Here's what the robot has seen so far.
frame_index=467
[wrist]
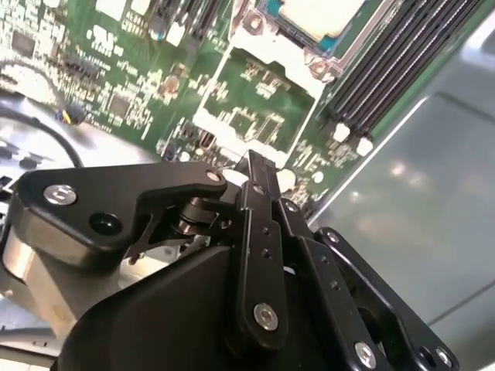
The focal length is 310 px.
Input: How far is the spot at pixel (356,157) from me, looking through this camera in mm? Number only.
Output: 224
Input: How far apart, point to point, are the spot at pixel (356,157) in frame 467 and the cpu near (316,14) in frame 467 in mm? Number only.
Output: 103
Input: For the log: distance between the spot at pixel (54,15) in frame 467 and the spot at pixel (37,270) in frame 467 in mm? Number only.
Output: 165
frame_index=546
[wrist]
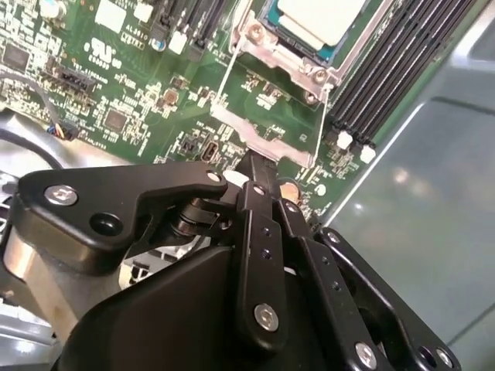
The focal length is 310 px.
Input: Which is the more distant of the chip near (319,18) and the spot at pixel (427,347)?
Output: chip near (319,18)
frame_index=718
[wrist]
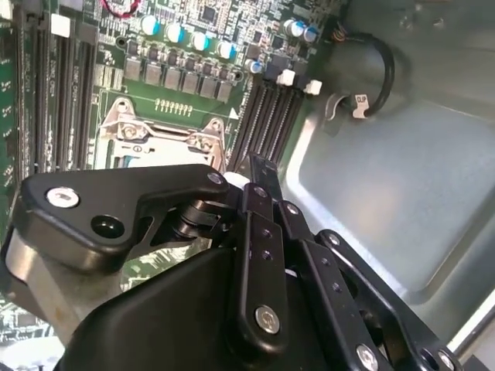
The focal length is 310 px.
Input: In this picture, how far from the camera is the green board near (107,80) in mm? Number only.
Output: 162
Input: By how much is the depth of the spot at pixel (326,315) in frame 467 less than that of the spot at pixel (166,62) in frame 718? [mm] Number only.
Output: 92
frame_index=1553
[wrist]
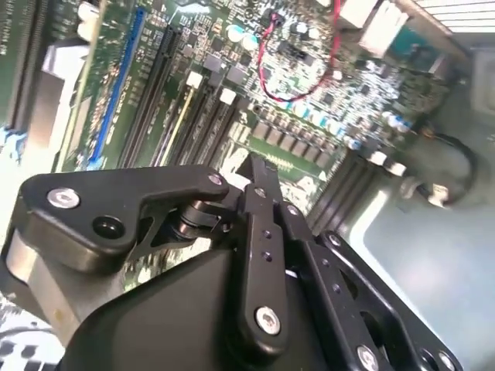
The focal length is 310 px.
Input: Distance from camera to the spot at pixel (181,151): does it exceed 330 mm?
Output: no
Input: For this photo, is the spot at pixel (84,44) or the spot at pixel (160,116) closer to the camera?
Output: spot at pixel (84,44)
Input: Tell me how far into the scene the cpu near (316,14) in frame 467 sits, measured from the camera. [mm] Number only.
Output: 165
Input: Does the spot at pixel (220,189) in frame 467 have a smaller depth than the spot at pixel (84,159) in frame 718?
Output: yes
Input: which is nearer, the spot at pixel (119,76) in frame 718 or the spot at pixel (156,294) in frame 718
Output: spot at pixel (156,294) in frame 718
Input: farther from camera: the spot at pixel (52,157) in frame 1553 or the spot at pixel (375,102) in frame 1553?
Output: spot at pixel (375,102) in frame 1553
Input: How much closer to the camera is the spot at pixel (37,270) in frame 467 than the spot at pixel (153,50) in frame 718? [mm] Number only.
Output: 100
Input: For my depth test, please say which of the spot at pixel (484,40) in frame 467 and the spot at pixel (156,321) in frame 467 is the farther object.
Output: spot at pixel (484,40) in frame 467
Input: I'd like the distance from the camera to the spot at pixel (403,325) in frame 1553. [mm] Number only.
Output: 87
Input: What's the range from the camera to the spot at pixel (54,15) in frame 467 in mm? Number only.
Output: 166
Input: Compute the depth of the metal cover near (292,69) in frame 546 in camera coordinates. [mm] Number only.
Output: 183
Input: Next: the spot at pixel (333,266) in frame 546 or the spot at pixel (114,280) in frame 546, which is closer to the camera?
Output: spot at pixel (114,280) in frame 546
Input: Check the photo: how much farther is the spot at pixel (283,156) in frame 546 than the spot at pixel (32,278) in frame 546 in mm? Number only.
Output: 140
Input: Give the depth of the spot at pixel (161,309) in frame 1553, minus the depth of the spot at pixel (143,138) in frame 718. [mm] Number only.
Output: -117
